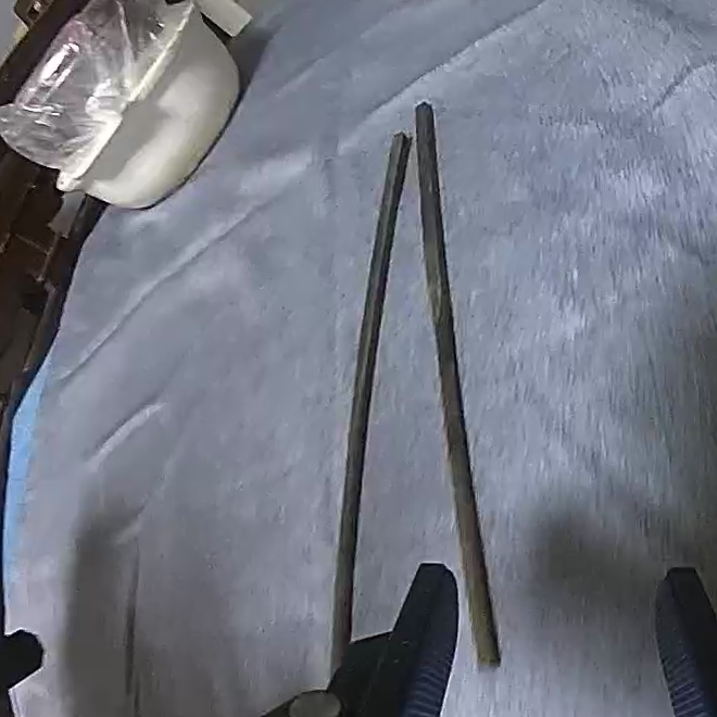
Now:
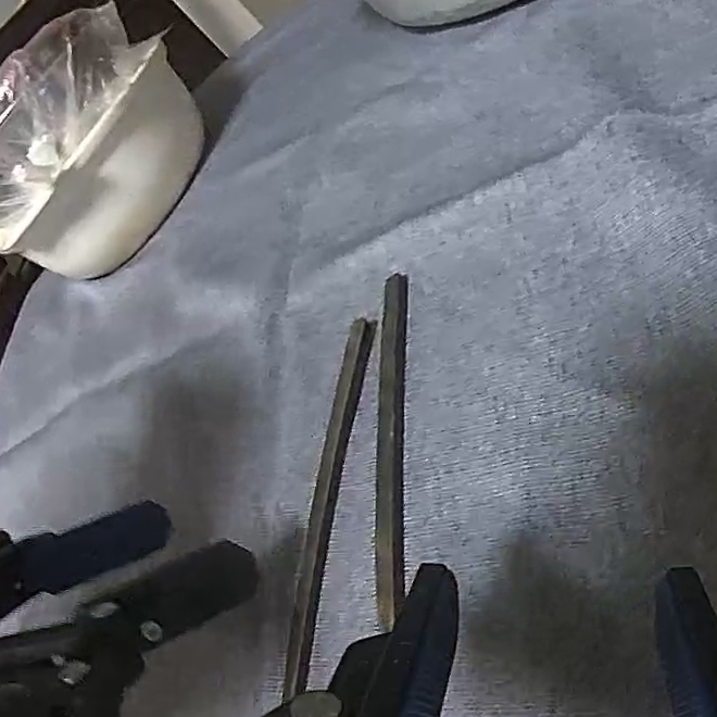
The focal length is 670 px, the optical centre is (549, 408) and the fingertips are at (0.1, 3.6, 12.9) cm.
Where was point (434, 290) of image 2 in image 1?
[453, 106]
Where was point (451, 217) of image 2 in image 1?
[460, 61]
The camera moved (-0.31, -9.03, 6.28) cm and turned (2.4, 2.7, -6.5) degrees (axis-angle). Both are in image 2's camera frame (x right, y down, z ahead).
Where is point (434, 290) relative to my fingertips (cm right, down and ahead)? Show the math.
Same point in image 1: (453, 106)
Lens distortion: too large to triangulate
Depth ≈ 22.0 cm
Right of the camera ≈ -3.9 cm
Down from the camera ≈ -4.0 cm
From the fingertips = (right, down, depth) − fingertips = (-3.9, -4.0, 22.0) − (0.1, 3.6, 12.9) = (-4.0, -7.6, 9.1) cm
Between the fingers? no
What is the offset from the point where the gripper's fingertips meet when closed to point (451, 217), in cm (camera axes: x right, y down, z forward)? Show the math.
Same point in image 1: (460, 61)
Lens distortion: too large to triangulate
Depth ≈ 23.1 cm
Right of the camera ≈ -3.5 cm
Down from the camera ≈ -6.8 cm
From the fingertips = (right, down, depth) − fingertips = (-3.5, -6.8, 23.1) − (0.1, 3.6, 12.9) = (-3.6, -10.4, 10.2) cm
Between the fingers? no
